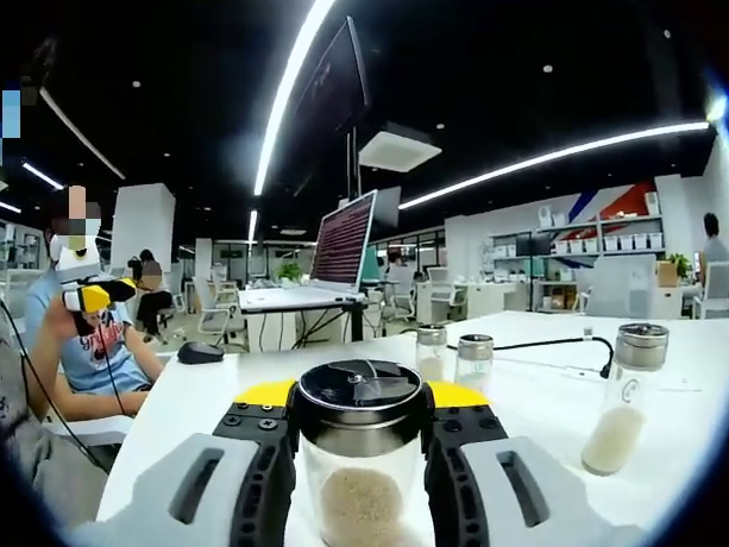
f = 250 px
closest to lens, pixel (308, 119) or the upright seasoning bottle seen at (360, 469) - the upright seasoning bottle seen at (360, 469)
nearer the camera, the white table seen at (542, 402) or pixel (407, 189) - the white table seen at (542, 402)
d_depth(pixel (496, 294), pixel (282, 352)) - 2.48 m
